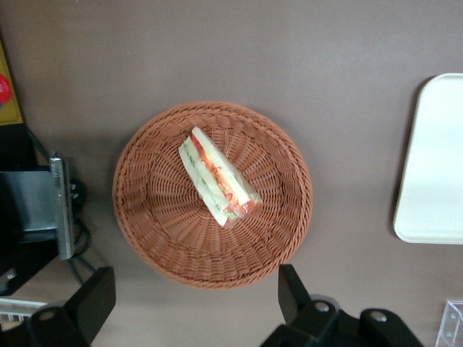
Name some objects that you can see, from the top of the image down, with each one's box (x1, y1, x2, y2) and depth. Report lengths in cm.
white plastic tray: [394, 74, 463, 244], 45.3 cm
brown wicker basket: [113, 102, 313, 288], 46.2 cm
wrapped sandwich: [179, 127, 262, 226], 33.8 cm

